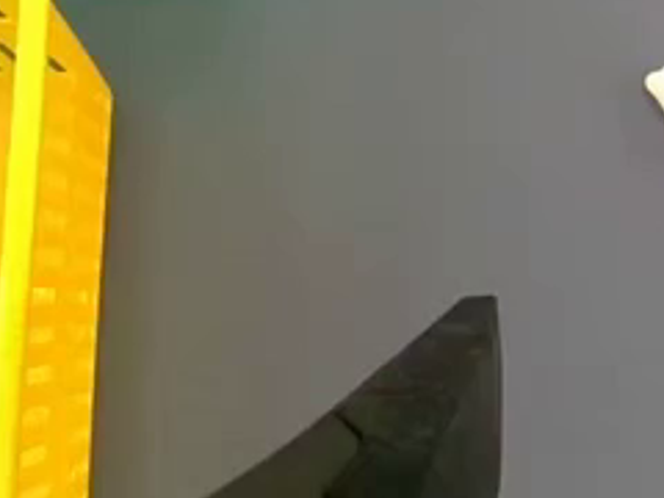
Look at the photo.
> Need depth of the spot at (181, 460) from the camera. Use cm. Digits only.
21.1
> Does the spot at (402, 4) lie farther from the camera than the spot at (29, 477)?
Yep.
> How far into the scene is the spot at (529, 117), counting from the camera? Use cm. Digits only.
20.1
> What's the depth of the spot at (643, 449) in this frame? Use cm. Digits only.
19.0
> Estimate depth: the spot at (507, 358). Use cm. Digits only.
19.8
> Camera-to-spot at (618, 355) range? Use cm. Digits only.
19.3
